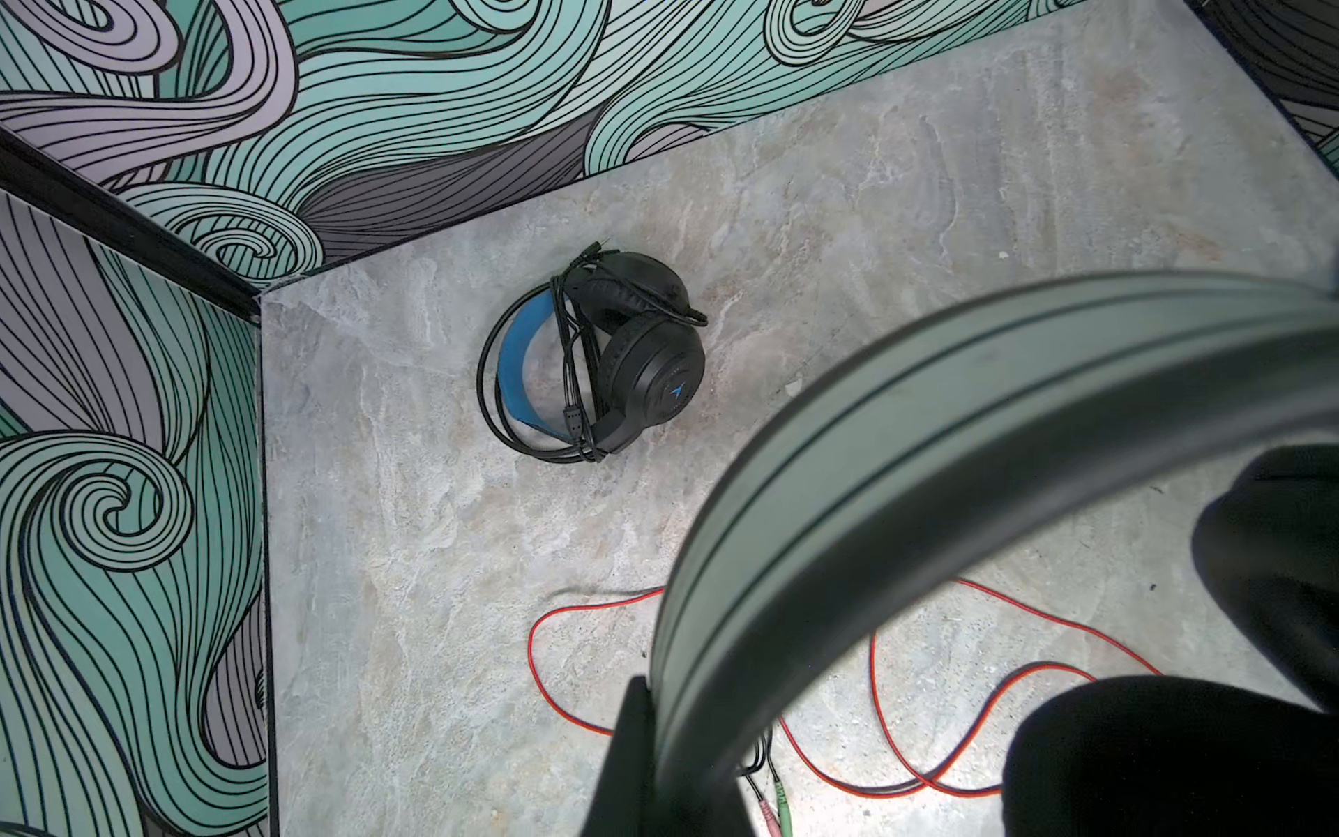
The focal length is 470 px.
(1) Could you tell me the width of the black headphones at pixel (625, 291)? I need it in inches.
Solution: I'd put it at 9.5 inches.
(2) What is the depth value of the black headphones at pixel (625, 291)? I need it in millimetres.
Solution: Roughly 401 millimetres from the viewpoint.
